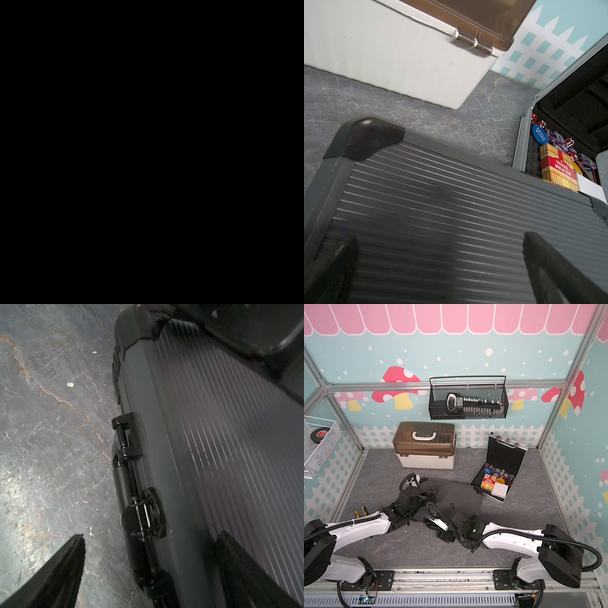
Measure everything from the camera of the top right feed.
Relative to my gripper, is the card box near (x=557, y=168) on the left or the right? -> right
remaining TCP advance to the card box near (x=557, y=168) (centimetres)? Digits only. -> 20.8
